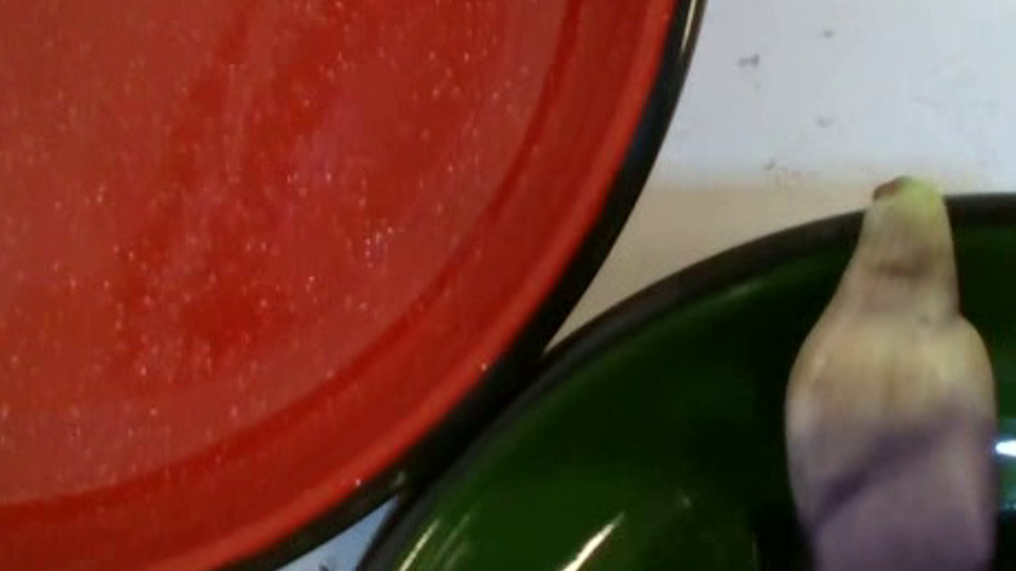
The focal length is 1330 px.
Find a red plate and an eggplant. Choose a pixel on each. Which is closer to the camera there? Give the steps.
Red plate: at (271, 149), depth ≈ 23.0 cm
Eggplant: at (893, 483), depth ≈ 16.1 cm
Comparison: 16.1 < 23.0
Closer: eggplant
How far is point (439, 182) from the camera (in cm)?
22.5
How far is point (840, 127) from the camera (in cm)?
22.5
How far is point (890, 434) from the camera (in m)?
0.16
